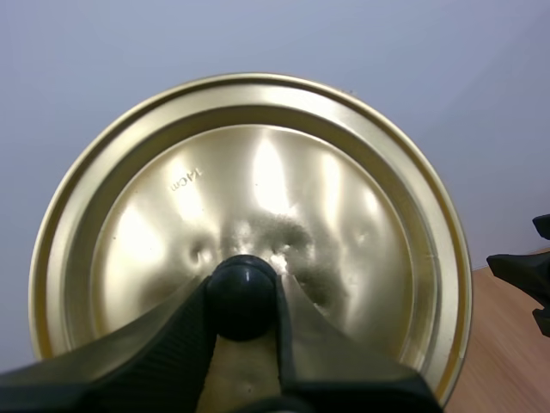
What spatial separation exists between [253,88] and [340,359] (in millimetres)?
115

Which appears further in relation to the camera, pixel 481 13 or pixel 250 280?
pixel 481 13

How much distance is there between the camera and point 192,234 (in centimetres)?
14.3

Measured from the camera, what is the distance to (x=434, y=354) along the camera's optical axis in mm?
129

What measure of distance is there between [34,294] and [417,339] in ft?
0.501

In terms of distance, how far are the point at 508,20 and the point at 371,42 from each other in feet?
0.579

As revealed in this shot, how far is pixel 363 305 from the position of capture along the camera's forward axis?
0.140 meters

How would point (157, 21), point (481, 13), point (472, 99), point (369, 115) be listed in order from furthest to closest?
1. point (472, 99)
2. point (481, 13)
3. point (157, 21)
4. point (369, 115)

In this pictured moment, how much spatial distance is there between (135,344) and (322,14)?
36.4cm

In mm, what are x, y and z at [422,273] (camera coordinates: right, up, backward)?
(58, -28, -137)

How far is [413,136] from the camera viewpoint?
1.470 ft

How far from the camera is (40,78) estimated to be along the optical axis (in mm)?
314

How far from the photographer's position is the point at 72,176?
13.5 centimetres

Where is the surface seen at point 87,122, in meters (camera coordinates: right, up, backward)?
(-0.201, 0.086, -0.344)

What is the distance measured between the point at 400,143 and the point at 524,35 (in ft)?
1.364

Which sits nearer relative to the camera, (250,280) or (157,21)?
(250,280)

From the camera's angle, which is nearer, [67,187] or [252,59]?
[67,187]

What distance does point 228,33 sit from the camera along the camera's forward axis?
331 millimetres

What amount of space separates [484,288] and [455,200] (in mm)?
183

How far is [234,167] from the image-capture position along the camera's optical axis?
147 mm

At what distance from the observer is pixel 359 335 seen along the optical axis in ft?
0.449

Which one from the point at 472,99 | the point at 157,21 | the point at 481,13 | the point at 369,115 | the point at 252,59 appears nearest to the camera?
the point at 369,115

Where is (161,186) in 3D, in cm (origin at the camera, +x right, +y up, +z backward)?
(-5.2, 0.9, -14.6)
